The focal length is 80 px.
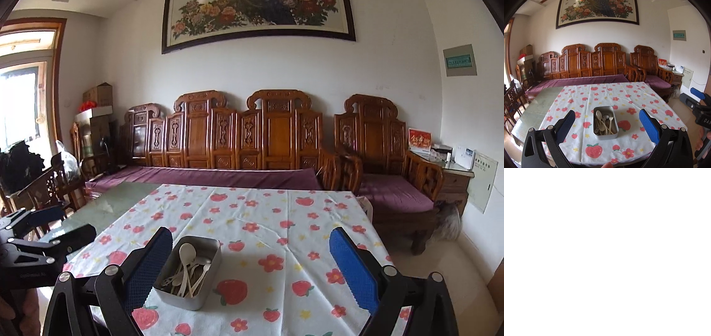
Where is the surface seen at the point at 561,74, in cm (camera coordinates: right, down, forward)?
(-96.3, -27.6, 145.4)

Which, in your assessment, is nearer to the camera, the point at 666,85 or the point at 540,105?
the point at 540,105

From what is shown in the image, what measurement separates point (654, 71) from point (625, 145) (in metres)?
1.75

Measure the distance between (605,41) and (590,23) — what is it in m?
0.53

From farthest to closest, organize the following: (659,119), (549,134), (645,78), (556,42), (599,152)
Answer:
(556,42) → (645,78) → (659,119) → (599,152) → (549,134)

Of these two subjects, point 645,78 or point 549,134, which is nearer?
point 549,134

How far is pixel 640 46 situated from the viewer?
55.95 inches

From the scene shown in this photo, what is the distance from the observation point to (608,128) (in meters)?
0.39

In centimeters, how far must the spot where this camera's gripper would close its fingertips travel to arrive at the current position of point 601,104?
48.5

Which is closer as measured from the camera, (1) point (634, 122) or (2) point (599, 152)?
(2) point (599, 152)

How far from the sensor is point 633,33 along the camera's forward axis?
132.6 cm

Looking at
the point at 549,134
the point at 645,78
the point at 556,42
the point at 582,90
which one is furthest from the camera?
the point at 556,42

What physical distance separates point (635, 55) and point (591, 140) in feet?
5.33

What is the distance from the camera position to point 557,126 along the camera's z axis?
67 mm

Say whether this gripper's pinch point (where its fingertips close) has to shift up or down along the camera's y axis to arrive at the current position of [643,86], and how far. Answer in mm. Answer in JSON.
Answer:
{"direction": "up", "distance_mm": 56}

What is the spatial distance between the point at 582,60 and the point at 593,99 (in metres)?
1.07

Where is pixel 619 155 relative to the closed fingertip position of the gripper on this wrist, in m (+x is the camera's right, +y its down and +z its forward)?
(0.055, 0.271, 0.127)

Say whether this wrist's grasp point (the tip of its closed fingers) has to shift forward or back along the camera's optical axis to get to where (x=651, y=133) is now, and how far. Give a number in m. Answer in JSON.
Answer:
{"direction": "back", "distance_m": 0.059}

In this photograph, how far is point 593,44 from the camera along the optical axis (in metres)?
1.39

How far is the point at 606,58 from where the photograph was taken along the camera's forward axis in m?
1.46

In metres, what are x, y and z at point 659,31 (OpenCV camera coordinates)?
(1.298, -1.405, 1.273)

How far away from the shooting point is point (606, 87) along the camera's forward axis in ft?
2.81

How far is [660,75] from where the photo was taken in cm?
146.5

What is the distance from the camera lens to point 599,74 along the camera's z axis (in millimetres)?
1527

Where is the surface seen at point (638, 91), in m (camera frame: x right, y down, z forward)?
(0.313, 0.034, 0.769)

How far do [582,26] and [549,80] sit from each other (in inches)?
53.12

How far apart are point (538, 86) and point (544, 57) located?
0.70 m
